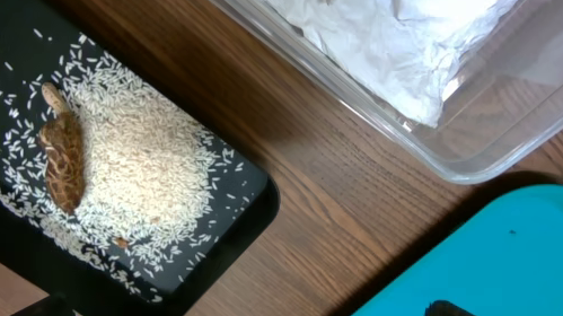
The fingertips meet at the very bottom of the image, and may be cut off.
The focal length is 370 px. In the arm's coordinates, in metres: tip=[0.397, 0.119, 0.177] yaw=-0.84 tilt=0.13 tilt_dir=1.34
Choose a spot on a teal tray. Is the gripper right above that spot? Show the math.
Teal tray: at (518, 268)
Going straight down, the gripper lands at: (269, 146)
Gap right in the image ~ 0.194 m
Gap up in the image ~ -0.089 m
Image right, in the arm's axes = (cos(yaw), sin(yaw)) = (cos(-0.84), sin(-0.84)) = (0.667, -0.745)
Image up, in the arm's axes = (-sin(yaw), cos(yaw)) = (0.745, 0.667)
Move = gap right * image right + gap up * image up = 0.194 * (0.667, -0.745) + (-0.089) * (0.745, 0.667) = (0.063, -0.204) m
Goal = tip + move = (0.397, 0.119) + (0.063, -0.204) = (0.460, -0.085) m
Length of the move = sqrt(0.063**2 + (-0.204)**2) = 0.214 m
Lined up (within 0.02 m)? 0.214 >= 0.02, so no
